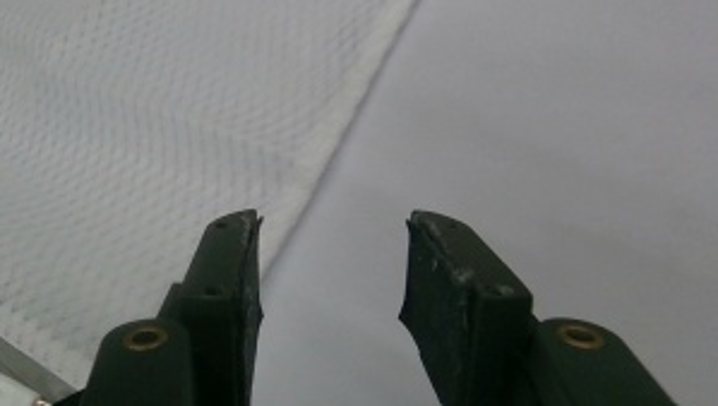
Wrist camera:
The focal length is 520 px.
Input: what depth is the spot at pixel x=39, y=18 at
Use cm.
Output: about 26.7 cm
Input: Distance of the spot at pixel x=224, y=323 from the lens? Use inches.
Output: about 2.9 in
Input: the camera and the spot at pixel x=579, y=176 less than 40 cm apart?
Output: yes
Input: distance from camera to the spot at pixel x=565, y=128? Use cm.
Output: about 18.4 cm
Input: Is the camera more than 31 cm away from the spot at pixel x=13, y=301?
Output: no
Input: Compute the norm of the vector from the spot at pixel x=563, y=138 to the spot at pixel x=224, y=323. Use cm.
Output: about 14.5 cm
